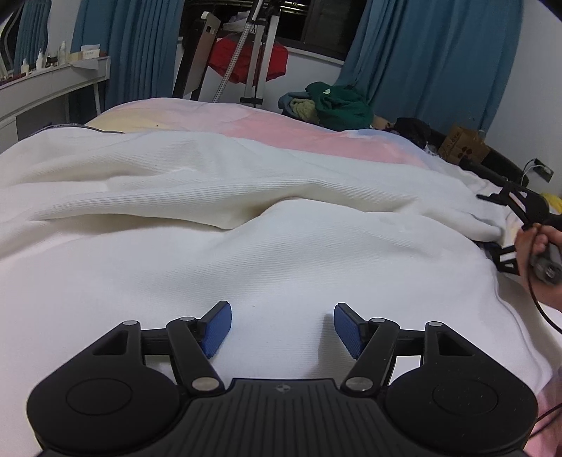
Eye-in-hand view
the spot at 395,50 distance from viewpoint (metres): 1.25
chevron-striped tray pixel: chevron-striped tray not found
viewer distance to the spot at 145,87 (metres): 1.33
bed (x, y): 281,127
